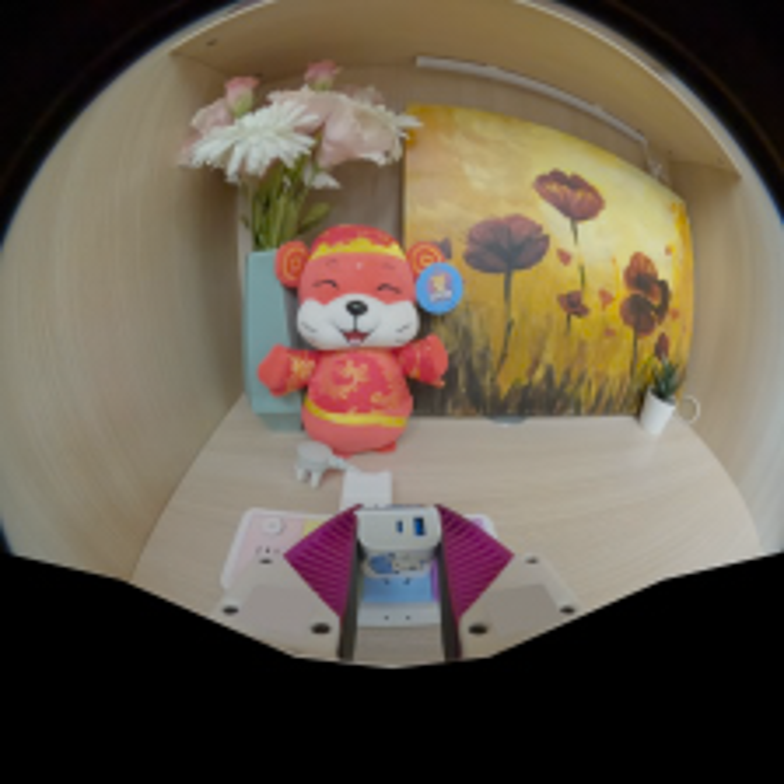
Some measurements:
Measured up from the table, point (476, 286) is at 16.0 cm.
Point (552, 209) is 26.5 cm above the table.
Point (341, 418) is 5.8 cm above the table.
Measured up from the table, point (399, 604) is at 3.8 cm.
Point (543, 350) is 9.2 cm above the table.
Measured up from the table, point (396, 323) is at 13.8 cm.
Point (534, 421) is 0.0 cm above the table.
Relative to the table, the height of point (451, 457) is 0.0 cm.
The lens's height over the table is 21.7 cm.
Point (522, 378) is 5.8 cm above the table.
